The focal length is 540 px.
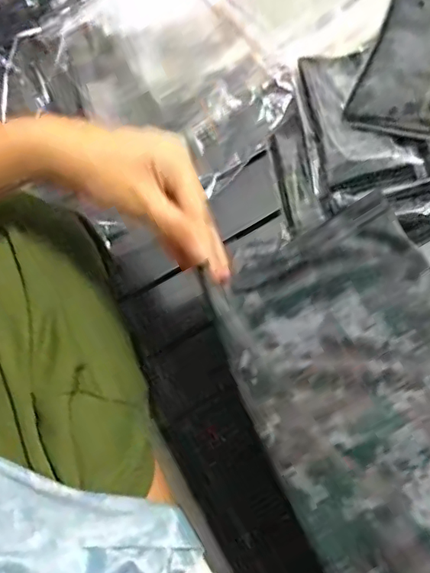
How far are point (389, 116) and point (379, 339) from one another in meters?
0.18

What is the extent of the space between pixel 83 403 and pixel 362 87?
34.5cm

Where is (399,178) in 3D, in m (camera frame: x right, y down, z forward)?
(0.153, -0.088, 0.459)

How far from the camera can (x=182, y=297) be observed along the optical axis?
498 mm

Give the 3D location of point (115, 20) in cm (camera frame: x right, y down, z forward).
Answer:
(-9.7, -25.8, 57.6)

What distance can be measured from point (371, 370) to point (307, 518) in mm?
116

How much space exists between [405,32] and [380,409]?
0.31 metres

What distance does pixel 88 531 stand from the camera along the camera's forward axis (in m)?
0.42

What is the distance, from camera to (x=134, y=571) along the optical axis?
415 millimetres

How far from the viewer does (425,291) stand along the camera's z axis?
433 millimetres

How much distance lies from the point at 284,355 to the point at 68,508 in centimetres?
21.2

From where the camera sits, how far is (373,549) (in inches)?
12.60

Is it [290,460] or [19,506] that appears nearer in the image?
[290,460]

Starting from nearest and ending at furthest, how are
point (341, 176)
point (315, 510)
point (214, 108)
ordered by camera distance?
point (315, 510) → point (341, 176) → point (214, 108)

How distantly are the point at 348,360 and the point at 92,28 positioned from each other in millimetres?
416

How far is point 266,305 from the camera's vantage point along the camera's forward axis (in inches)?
15.26

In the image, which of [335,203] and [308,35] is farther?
[308,35]

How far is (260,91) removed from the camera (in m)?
0.53

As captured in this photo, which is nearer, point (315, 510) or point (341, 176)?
point (315, 510)

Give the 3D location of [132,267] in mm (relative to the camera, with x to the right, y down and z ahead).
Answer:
(-75, -15, 501)

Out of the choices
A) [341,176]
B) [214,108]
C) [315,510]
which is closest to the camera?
[315,510]

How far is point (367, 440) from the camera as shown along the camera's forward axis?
360mm

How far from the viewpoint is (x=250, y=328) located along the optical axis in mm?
375
